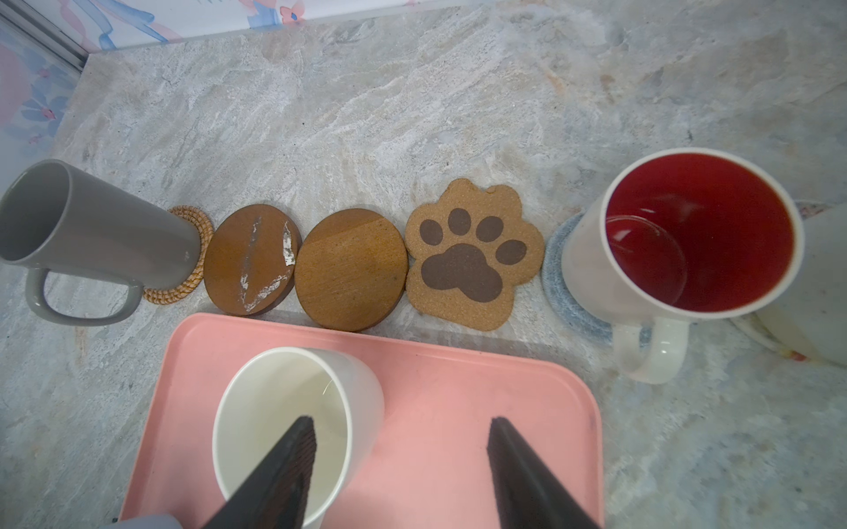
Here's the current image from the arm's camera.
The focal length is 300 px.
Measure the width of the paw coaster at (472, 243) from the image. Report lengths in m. 0.116 metres
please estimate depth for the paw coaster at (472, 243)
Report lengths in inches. 10.1 inches
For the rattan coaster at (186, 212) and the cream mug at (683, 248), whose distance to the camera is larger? the rattan coaster
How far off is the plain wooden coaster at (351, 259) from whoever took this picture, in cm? 27.3 centimetres
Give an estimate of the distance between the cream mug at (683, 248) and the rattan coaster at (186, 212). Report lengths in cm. 46.7 centimetres
